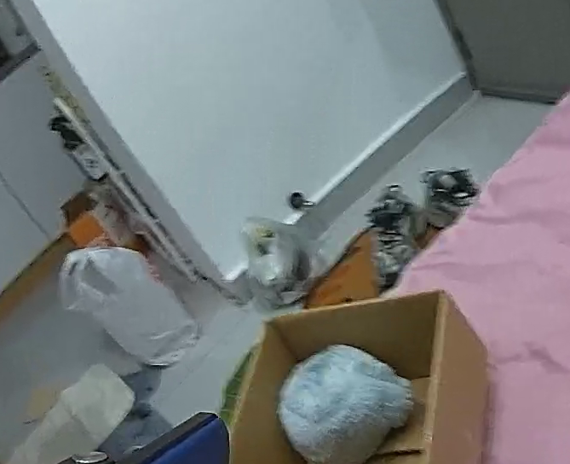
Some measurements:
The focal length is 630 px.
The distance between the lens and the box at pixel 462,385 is 0.40 m.
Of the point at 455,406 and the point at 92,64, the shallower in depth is the point at 455,406.
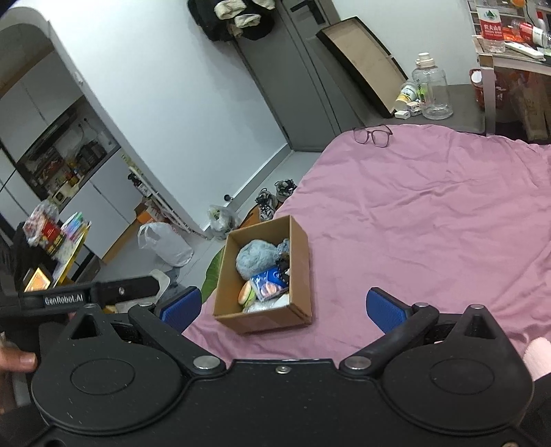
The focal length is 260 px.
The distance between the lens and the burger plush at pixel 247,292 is 0.48 m.
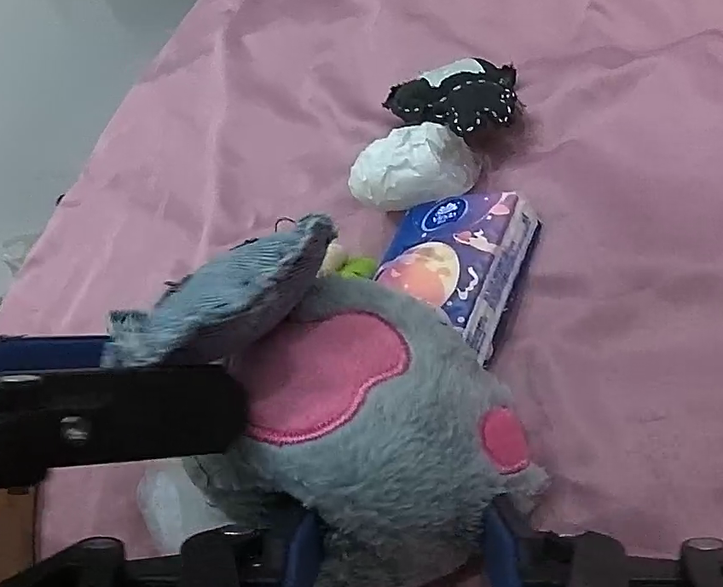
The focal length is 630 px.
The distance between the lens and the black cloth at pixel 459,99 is 0.24 m.
